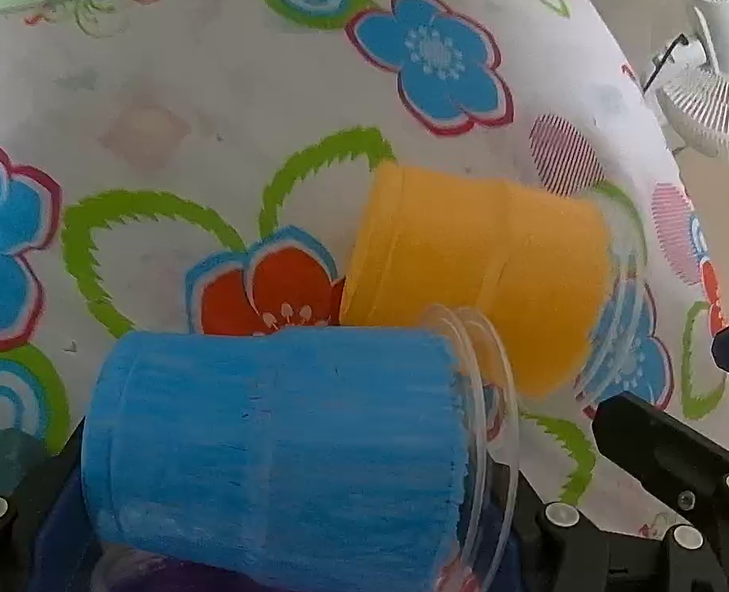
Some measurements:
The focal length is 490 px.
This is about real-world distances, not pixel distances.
(1) So how far is point (502, 57) from point (377, 411)?
Solution: roughly 22.5 cm
(2) Quick one: depth of point (580, 126)?
Solution: 24.2 cm, roughly.
(3) What's the length of the vector from point (502, 557) to point (325, 342)?
Solution: I get 5.3 cm.
(4) I want to know how far point (610, 383) is from the camera.
Solution: About 20.8 cm.
(5) Quick one: point (325, 342) or point (502, 57), which is farther out from the camera?
Solution: Point (502, 57), I'd say.
(6) I'm wondering how far point (297, 198) is from point (580, 126).
Solution: I get 17.2 cm.
